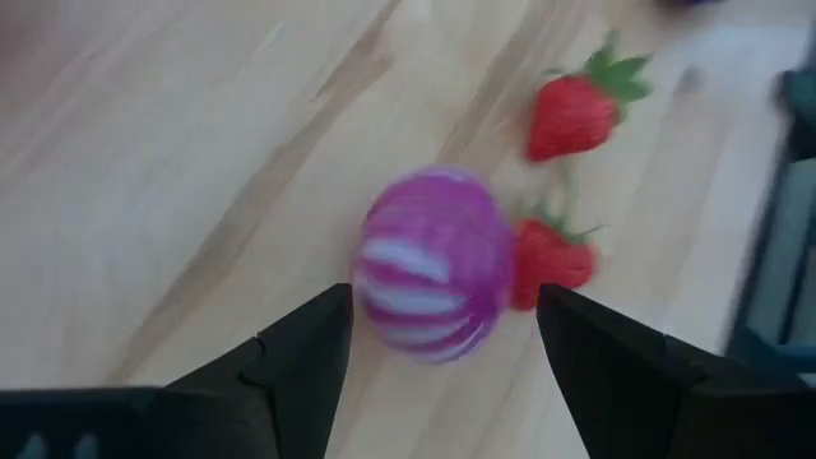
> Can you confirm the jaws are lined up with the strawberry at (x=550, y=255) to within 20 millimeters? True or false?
false
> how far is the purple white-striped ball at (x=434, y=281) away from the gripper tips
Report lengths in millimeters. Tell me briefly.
From the end effector fingertips to the purple white-striped ball at (x=434, y=281) it is 12 millimeters.
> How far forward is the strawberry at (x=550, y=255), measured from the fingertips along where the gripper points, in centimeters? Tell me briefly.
The axial distance from the jaws to the strawberry at (x=550, y=255) is 3.1 centimeters.
